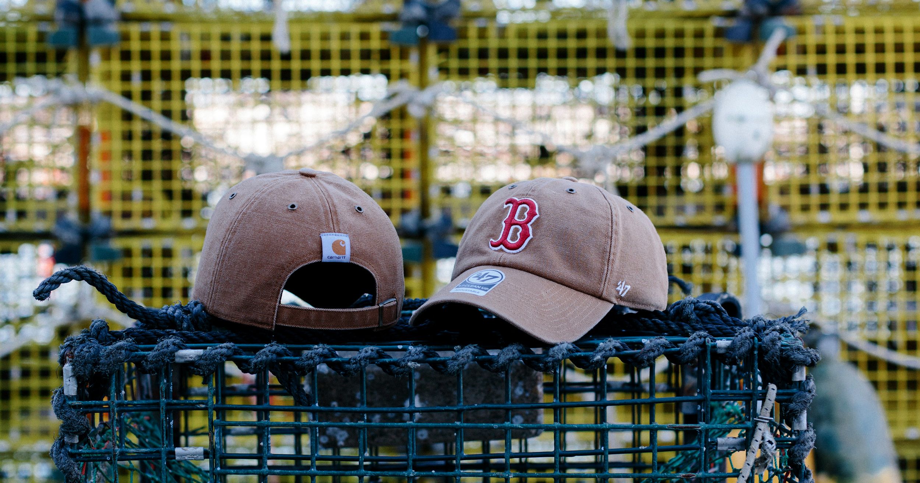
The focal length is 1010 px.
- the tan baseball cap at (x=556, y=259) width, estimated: 16.6 cm.
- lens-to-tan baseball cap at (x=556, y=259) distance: 79.9 cm.
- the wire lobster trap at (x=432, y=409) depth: 74.6 cm.
